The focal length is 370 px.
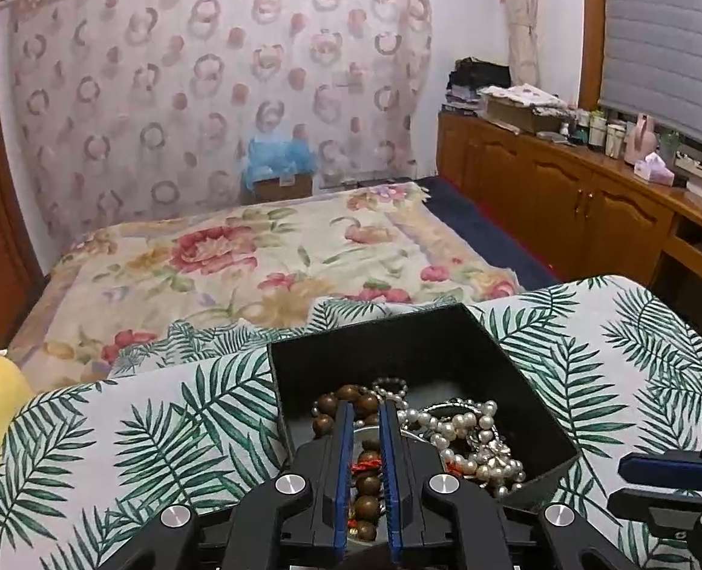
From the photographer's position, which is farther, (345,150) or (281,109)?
(345,150)

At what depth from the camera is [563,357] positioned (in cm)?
26.8

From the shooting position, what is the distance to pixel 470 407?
0.20m

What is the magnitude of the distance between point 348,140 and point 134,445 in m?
2.01

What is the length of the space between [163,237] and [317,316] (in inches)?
29.87

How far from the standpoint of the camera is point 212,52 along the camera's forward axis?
1516 millimetres

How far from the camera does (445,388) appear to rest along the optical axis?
0.24 metres

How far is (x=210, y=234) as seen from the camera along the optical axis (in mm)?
1128

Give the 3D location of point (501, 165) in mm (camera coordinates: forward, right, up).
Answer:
(1688, 739, 611)

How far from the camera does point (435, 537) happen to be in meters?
0.06

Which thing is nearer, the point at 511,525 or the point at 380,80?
the point at 511,525

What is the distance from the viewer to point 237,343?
0.66 metres

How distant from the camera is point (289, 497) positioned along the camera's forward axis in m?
0.07

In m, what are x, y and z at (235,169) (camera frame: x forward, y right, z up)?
(1.886, -0.626, 0.634)

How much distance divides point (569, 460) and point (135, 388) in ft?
0.94

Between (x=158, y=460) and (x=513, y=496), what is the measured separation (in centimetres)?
20.7

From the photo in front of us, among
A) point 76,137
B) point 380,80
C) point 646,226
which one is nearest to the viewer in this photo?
point 646,226

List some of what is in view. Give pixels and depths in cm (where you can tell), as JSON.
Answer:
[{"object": "floral bed", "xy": [247, 259], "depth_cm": 99.6}, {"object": "beads", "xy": [350, 395]}]
